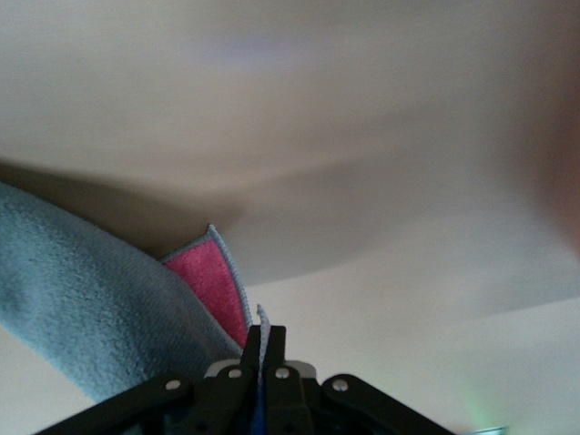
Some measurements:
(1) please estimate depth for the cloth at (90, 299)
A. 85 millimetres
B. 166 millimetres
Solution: B. 166 millimetres
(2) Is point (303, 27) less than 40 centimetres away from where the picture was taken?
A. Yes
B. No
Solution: A. Yes
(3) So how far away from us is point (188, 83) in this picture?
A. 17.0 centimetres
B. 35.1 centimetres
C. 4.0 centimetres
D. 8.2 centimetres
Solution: A. 17.0 centimetres
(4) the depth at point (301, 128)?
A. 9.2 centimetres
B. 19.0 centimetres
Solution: B. 19.0 centimetres
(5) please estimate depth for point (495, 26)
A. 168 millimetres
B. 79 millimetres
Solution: A. 168 millimetres
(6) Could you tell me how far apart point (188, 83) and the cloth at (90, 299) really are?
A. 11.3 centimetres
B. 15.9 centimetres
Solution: A. 11.3 centimetres
